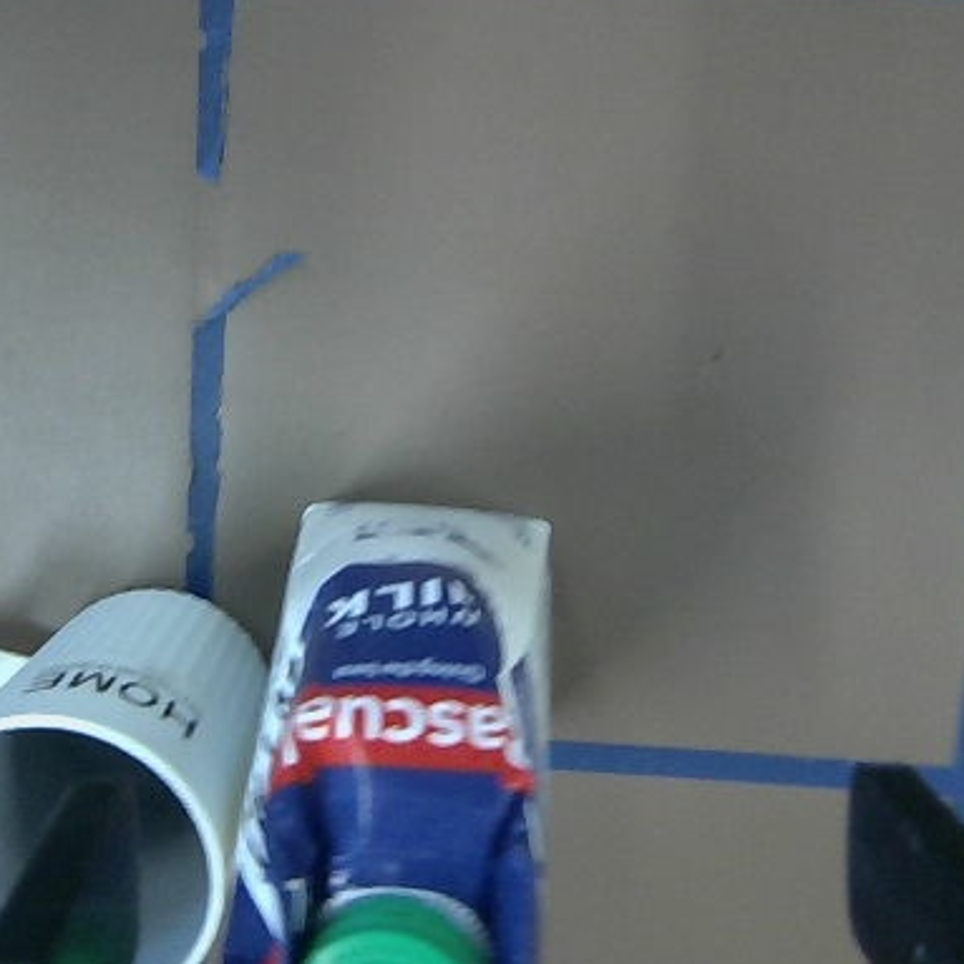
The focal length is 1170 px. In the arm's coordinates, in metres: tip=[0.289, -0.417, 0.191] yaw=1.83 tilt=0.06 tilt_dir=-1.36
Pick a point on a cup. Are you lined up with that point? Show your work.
Cup: pixel (144, 695)
Where the gripper would land: (480, 659)
Error right in the image ≈ -0.084 m
Error up in the image ≈ -0.037 m
Image right, in the arm's axes = (cos(yaw), sin(yaw)) = (cos(1.83), sin(1.83)) = (-0.256, 0.967)
Image up, in the arm's axes = (-sin(yaw), cos(yaw)) = (-0.967, -0.256)
Move = error right · image right + error up · image up = -0.084 · (-0.256, 0.967) + (-0.037) · (-0.967, -0.256) = (0.057, -0.072) m
New position = tip + move = (0.289, -0.417) + (0.057, -0.072) = (0.346, -0.489) m
Distance to move = √(0.057² + (-0.072)²) = 0.092 m
Lined up (within 0.02 m)? 0.092 ≥ 0.02, so no
